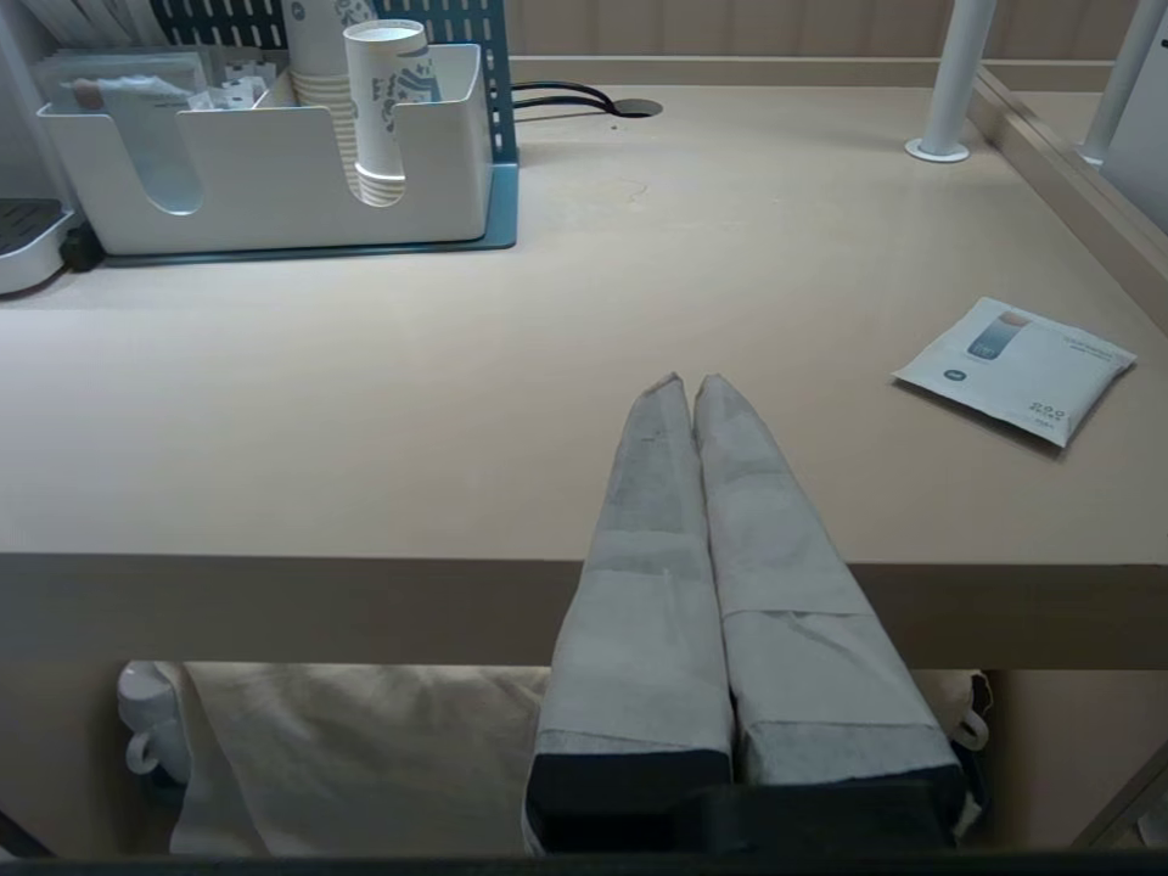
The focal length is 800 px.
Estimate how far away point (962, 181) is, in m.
0.669
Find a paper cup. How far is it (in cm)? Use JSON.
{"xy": [392, 71], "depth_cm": 50.7}
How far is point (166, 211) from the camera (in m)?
0.544
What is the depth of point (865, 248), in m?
0.579
